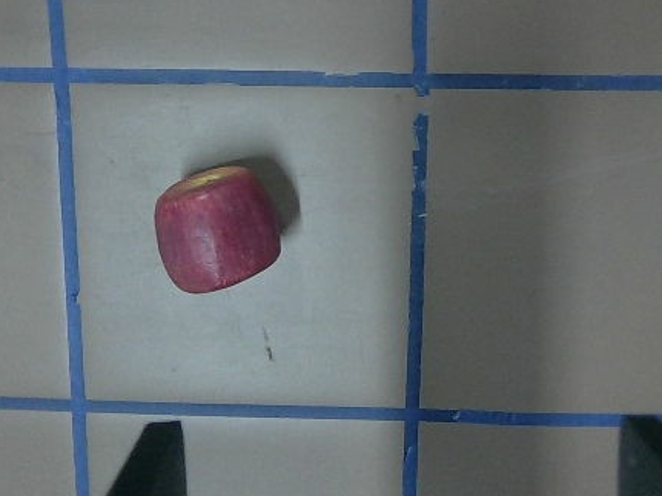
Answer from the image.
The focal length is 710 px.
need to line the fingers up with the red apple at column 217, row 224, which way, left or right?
left
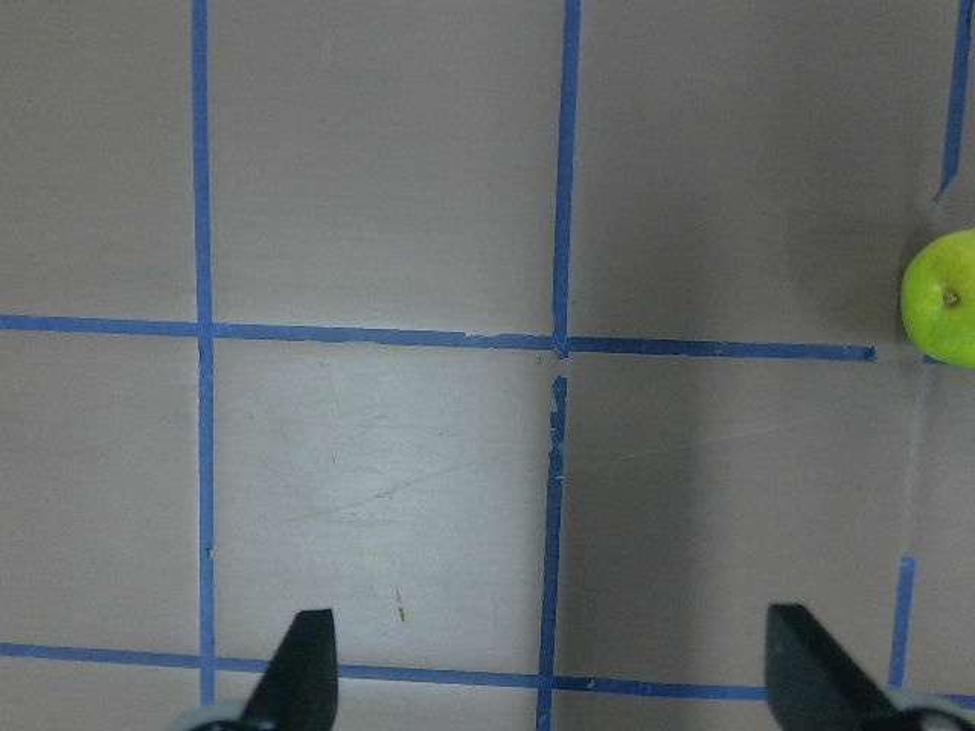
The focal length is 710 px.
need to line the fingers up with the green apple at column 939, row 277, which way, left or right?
right
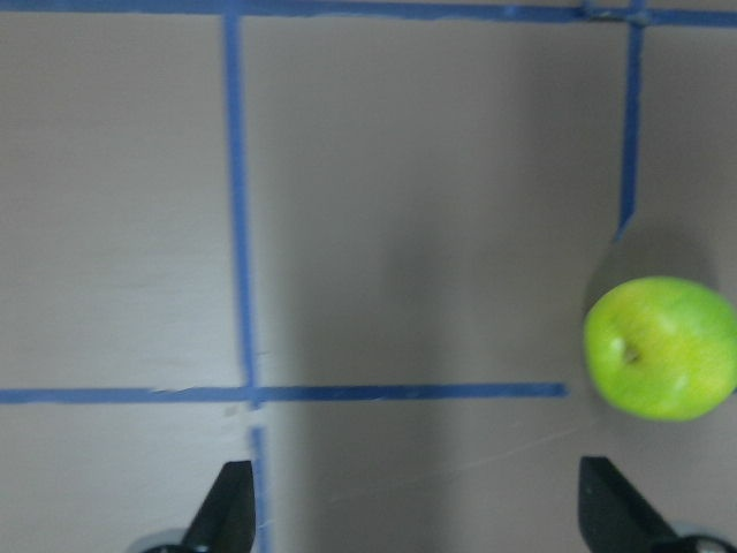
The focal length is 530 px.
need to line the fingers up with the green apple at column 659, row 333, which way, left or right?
right
